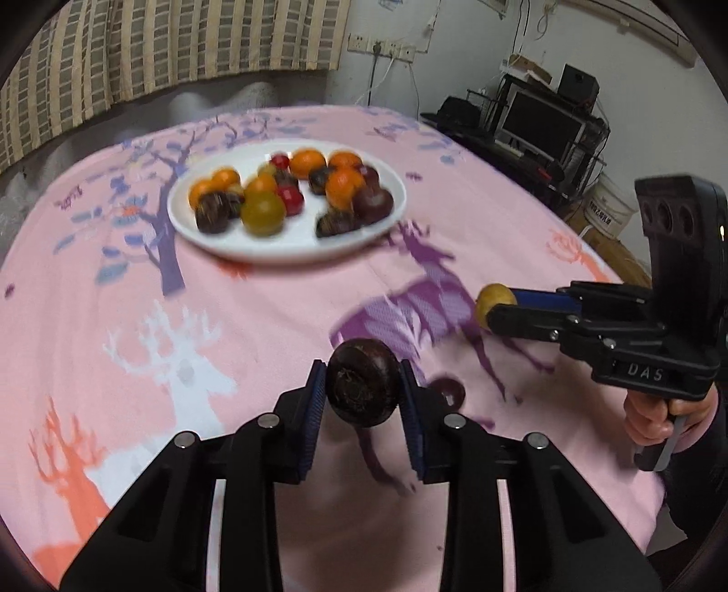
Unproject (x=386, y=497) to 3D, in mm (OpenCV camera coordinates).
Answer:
(15, 111, 129)

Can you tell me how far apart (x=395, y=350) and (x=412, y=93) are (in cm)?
134.1

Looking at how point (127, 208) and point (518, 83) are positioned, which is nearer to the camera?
point (127, 208)

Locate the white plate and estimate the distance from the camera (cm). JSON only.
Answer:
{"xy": [291, 248], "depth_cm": 19.3}

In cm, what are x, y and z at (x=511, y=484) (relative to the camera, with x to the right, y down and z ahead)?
(4.5, 5.5, 6.1)

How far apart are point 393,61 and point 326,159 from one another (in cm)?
102.6

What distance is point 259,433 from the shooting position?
7.0 centimetres

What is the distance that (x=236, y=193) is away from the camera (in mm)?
233

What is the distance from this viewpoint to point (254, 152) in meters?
0.324

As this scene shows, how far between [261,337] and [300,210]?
0.139 meters

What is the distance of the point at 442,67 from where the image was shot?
3.212ft

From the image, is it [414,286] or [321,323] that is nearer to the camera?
[321,323]

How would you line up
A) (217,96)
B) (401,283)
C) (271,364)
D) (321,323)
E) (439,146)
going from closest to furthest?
(271,364) → (321,323) → (401,283) → (439,146) → (217,96)

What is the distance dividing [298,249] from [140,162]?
0.392 metres

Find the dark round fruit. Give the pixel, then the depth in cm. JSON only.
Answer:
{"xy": [363, 387], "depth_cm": 10.7}

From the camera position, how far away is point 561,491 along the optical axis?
45 mm

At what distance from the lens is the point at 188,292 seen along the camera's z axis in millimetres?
193

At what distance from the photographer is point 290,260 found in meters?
0.208

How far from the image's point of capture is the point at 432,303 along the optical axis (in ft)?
0.744
